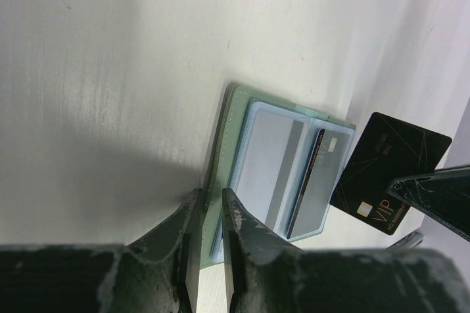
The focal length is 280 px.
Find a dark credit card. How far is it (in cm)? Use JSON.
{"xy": [399, 151], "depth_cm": 20.6}
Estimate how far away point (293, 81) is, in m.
0.174
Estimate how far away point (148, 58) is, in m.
0.110
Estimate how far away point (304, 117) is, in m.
0.179
